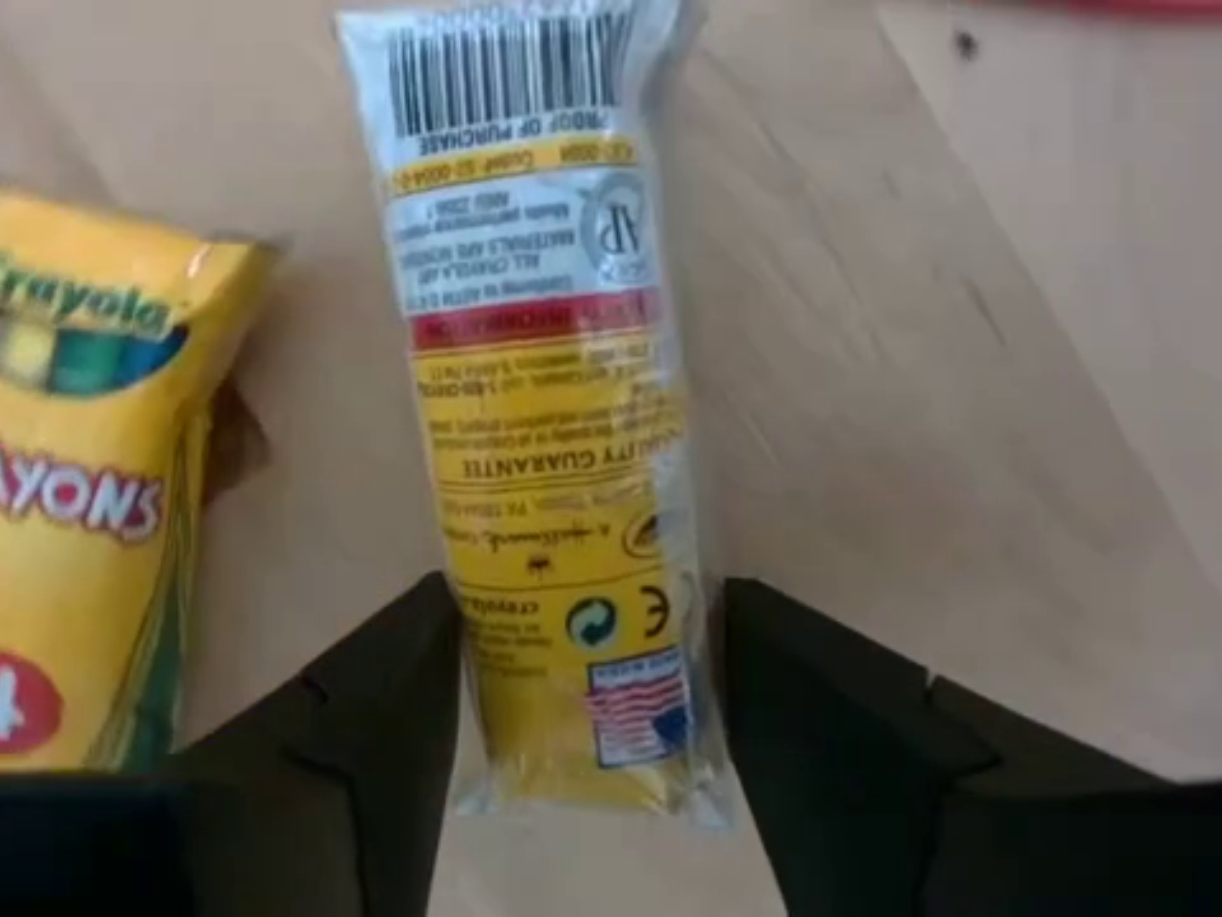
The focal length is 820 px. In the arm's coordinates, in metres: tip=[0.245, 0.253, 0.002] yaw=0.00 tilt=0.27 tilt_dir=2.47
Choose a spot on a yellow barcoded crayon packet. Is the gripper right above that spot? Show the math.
Yellow barcoded crayon packet: at (551, 383)
Spot straight below the gripper: (582, 600)
Offset right in the image: about -0.002 m
Offset up in the image: about 0.030 m
Image right, in the arm's axes = (cos(yaw), sin(yaw)) = (cos(0.00), sin(0.00)) = (1.000, 0.000)
Image up, in the arm's axes = (-sin(yaw), cos(yaw)) = (0.000, 1.000)
Move = offset right * image right + offset up * image up = -0.002 * (1.000, 0.000) + 0.030 * (0.000, 1.000) = (-0.002, 0.030) m
New position = tip + move = (0.245, 0.253) + (-0.002, 0.030) = (0.243, 0.283) m
Length of the move = sqrt((-0.002)^2 + 0.030^2) = 0.030 m
Lined up (within 0.02 m)? 0.030 >= 0.02, so no
